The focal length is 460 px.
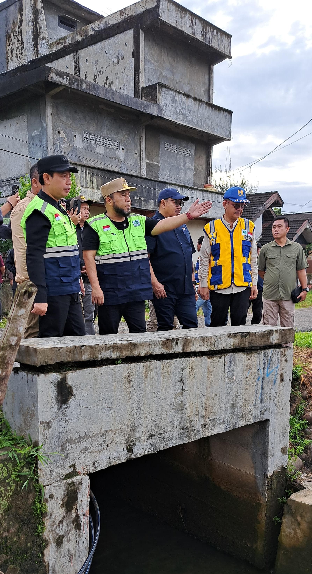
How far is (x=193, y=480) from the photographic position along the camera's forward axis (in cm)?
432

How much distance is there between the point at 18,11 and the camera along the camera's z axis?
19422 millimetres

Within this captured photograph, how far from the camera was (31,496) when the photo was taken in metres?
2.33

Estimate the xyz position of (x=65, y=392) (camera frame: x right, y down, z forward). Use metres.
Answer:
(-0.49, 0.57, 2.46)

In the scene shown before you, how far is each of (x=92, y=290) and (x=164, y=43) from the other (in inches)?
709

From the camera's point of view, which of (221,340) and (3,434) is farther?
(221,340)

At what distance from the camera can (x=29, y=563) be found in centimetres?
233

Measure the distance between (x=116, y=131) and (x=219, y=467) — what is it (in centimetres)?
1544

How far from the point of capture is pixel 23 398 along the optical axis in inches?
96.0

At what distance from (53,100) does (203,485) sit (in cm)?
1431

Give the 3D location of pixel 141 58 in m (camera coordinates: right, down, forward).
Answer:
(-0.56, -8.95, 17.88)

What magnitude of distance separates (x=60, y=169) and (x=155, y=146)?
53.9 ft

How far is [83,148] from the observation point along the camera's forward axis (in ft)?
54.0

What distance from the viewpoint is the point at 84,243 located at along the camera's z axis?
3.94 meters

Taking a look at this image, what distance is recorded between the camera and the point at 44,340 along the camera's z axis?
9.13 feet

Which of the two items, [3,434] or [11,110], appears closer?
[3,434]

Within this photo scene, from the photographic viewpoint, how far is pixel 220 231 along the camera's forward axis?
473 centimetres

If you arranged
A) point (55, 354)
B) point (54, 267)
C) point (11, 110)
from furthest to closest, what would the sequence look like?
point (11, 110), point (54, 267), point (55, 354)

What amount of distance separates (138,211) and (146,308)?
4067 mm

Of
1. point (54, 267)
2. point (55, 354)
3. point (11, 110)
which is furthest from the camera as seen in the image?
point (11, 110)

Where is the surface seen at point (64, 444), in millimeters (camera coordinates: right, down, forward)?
(-495, 853, 2473)

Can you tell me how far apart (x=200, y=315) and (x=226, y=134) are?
11010 mm

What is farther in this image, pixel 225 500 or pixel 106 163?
pixel 106 163
